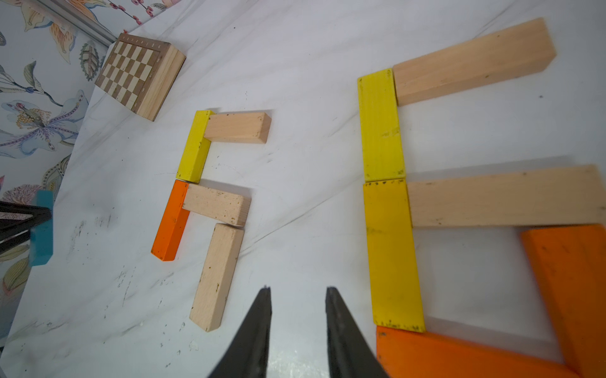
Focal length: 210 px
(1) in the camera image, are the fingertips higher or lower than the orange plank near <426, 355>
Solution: higher
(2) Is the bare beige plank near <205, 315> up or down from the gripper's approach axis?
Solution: down
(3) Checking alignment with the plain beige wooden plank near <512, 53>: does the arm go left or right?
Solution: right
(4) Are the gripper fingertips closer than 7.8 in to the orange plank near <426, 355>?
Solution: yes
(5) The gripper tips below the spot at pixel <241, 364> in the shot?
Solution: no
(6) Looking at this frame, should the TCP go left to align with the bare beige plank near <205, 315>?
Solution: yes
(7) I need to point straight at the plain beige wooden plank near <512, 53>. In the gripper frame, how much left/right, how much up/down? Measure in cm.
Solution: right: 14, up: 10
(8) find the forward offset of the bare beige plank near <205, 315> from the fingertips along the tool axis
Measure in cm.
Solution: 6
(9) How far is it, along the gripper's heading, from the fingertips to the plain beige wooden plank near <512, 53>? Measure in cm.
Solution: 10
